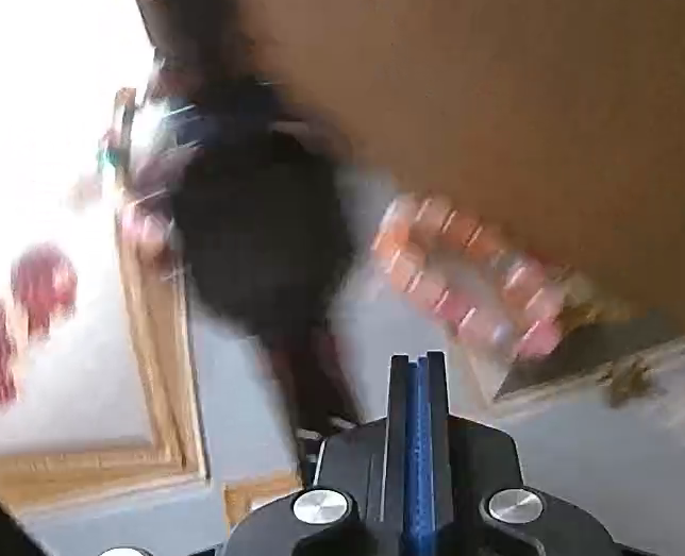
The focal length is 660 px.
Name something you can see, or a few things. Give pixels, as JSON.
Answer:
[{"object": "watch", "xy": [266, 221]}, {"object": "pink bead bracelet", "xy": [471, 279]}]

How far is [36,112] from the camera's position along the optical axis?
0.931 ft

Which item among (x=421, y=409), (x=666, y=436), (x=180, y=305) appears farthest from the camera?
(x=180, y=305)

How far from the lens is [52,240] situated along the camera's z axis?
230 mm

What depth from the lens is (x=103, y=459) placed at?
0.574 ft

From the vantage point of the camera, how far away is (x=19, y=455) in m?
0.179

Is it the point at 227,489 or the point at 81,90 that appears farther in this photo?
the point at 81,90

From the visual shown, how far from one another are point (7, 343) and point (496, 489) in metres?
0.176

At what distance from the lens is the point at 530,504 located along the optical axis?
8.0 cm

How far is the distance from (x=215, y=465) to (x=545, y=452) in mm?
86

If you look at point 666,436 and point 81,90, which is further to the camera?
point 81,90

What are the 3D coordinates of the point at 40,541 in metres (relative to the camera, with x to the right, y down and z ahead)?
(-0.086, 0.074, 0.162)

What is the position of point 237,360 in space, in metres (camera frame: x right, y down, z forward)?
(-0.030, 0.024, 0.188)

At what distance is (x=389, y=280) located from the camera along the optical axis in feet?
0.658

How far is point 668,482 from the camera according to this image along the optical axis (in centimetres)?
15.0

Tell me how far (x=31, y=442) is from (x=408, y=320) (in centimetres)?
12.0

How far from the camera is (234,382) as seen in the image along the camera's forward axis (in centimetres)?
18.5

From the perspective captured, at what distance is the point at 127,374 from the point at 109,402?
1.0 cm
